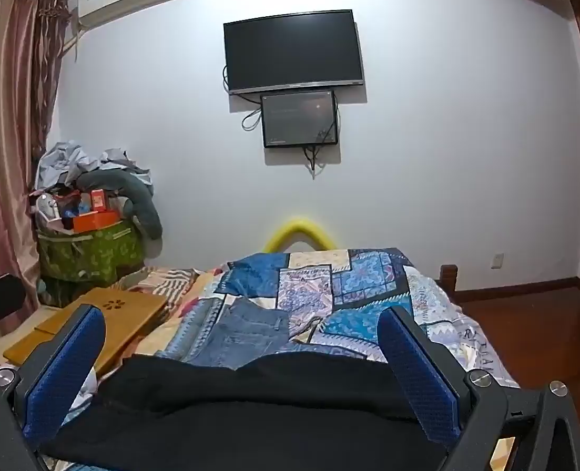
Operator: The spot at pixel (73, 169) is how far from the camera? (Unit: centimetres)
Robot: Somewhere near 167.5 centimetres.
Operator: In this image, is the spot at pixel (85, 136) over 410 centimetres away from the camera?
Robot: no
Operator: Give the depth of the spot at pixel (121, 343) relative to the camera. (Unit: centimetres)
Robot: I'd say 76.1 centimetres.
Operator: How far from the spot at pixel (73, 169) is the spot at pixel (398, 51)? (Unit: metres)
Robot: I'd say 2.082 metres.
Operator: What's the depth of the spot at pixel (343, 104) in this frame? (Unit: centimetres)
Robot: The spot at pixel (343, 104) sits about 164.6 centimetres away.
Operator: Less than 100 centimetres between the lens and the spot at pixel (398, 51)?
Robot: no
